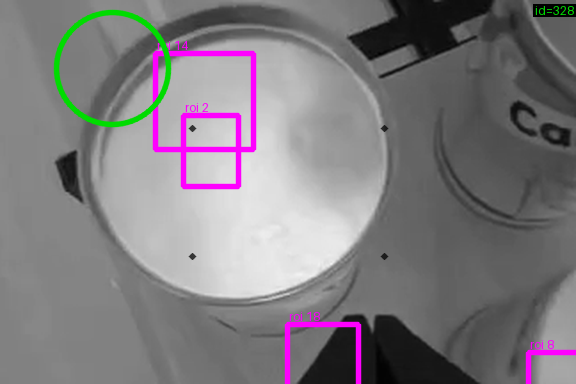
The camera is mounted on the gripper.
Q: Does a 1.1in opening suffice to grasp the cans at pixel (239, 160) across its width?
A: no
